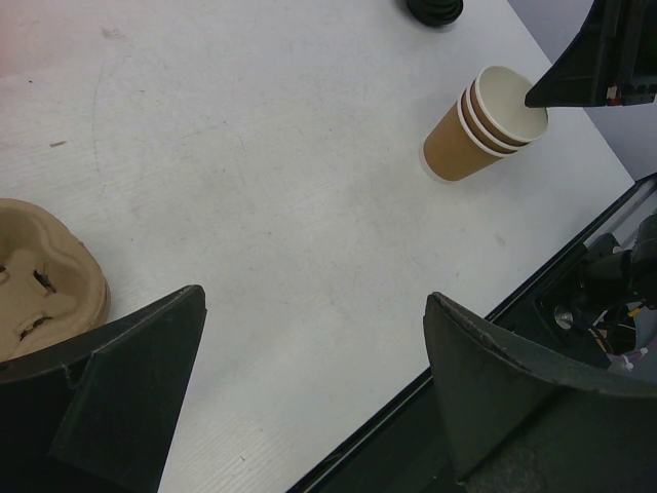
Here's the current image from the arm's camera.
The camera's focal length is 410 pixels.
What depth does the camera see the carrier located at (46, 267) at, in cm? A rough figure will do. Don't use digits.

twenty-six centimetres

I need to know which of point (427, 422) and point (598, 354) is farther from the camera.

point (598, 354)

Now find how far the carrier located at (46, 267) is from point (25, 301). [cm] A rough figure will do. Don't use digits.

three centimetres

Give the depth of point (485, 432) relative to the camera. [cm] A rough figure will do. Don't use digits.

nine centimetres

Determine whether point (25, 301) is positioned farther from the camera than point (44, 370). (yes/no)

yes

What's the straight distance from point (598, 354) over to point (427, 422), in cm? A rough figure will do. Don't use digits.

twenty-seven centimetres

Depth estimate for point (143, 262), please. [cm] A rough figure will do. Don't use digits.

thirty-four centimetres

